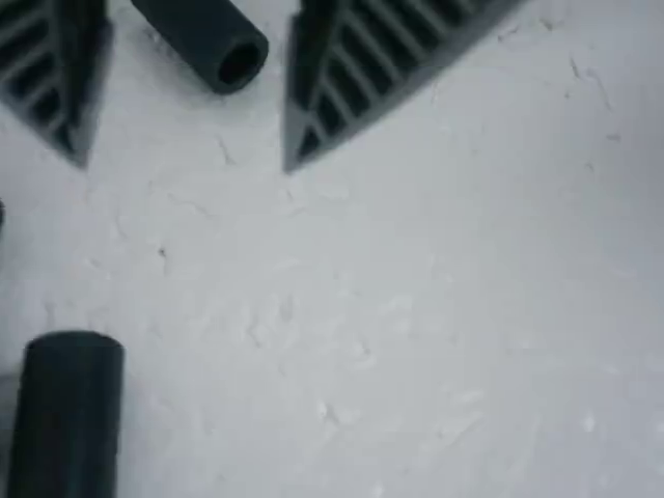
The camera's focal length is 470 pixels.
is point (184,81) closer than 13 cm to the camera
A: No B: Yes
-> A: No
